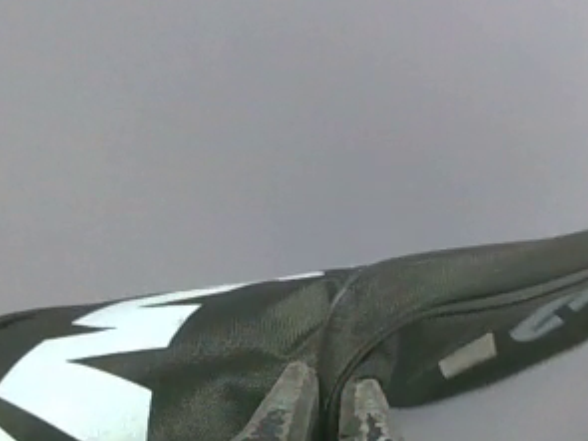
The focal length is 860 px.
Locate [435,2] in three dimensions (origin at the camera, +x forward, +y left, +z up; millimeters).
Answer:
(550, -91, 137)

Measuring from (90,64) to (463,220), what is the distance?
0.953ft

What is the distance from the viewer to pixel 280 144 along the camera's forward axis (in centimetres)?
59.7

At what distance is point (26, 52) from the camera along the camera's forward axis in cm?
54.0

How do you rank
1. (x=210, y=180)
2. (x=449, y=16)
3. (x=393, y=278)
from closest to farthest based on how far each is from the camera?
(x=393, y=278), (x=449, y=16), (x=210, y=180)

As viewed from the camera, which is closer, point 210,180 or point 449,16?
point 449,16

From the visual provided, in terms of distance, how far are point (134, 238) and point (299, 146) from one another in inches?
5.40

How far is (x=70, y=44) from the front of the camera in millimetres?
541

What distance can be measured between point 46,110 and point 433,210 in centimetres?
27.9

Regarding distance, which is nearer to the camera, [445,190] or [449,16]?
[449,16]

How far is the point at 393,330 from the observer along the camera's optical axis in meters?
0.16

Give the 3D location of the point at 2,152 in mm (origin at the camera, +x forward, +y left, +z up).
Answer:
(578, 186, 43)

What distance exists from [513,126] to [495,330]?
1.496ft

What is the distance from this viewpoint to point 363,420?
0.366 feet

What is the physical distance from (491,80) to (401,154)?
8.0 centimetres

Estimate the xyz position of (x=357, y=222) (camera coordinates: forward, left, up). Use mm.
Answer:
(644, -49, -2)

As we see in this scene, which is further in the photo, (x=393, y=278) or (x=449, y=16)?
(x=449, y=16)

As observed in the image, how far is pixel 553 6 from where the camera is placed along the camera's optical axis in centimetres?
56.0

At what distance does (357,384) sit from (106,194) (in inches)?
19.52

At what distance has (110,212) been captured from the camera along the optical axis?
61.5 centimetres

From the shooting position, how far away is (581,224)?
67.0 centimetres

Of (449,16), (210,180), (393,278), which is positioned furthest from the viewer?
(210,180)

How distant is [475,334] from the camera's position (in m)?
0.17
